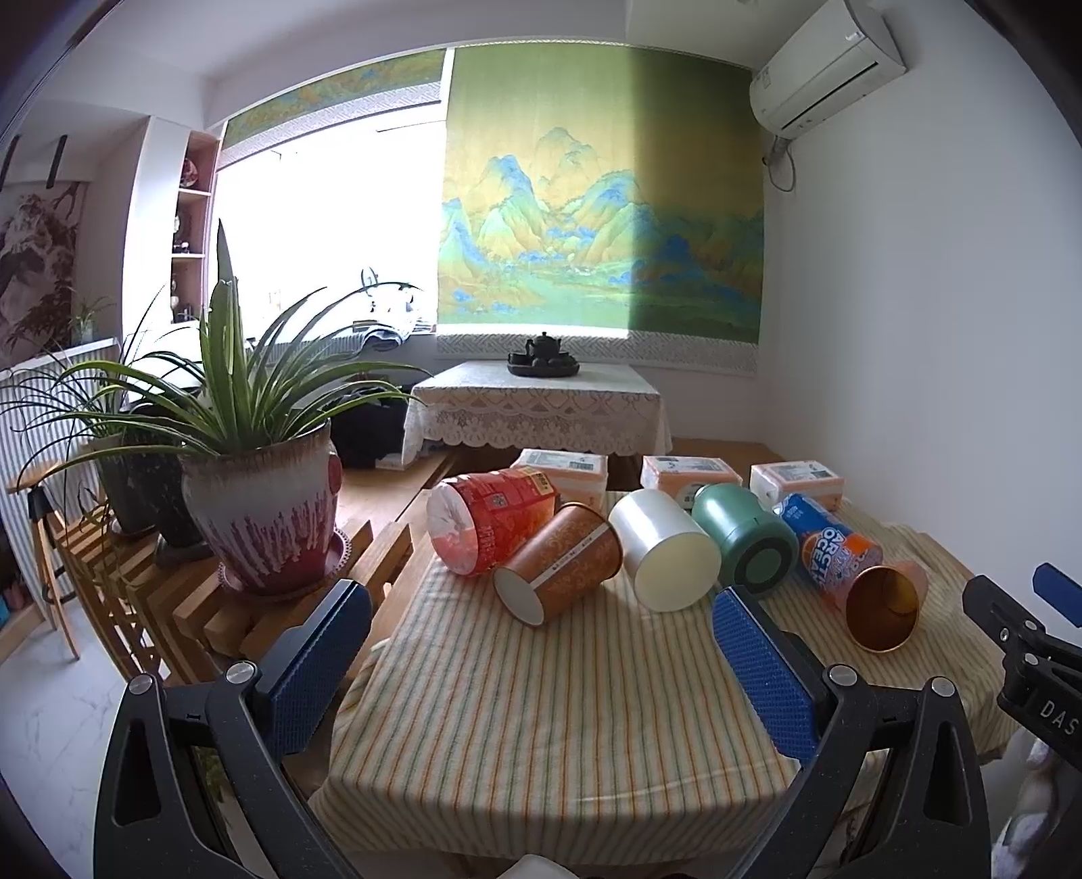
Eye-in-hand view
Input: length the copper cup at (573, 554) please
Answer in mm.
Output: 104mm
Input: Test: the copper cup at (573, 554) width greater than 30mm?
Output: yep
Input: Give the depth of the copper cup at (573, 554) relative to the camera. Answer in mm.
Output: 302mm
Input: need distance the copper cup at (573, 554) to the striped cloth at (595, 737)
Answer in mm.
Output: 135mm
